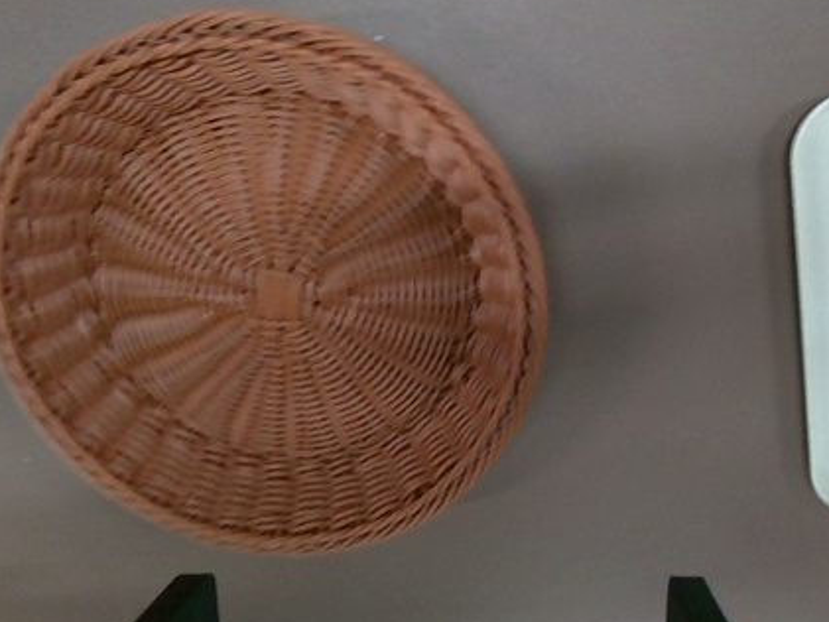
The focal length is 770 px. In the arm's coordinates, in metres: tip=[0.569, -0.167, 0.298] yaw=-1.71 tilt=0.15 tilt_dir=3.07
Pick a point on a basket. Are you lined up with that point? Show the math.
Basket: pixel (264, 278)
Going straight down, the gripper lands at: (475, 281)
Gap right in the image ≈ -0.119 m
Gap up in the image ≈ 0.003 m
Image right, in the arm's axes = (cos(yaw), sin(yaw)) = (cos(-1.71), sin(-1.71)) = (-0.139, -0.990)
Image up, in the arm's axes = (-sin(yaw), cos(yaw)) = (0.990, -0.139)
Move = gap right × image right + gap up × image up = -0.119 × (-0.139, -0.990) + 0.003 × (0.990, -0.139) = (0.020, 0.117) m
Goal = tip + move = (0.569, -0.167) + (0.020, 0.117) = (0.589, -0.050) m
Length of the move = √(0.020² + 0.117²) = 0.119 m
Lined up (within 0.02 m)? 0.119 ≥ 0.02, so no
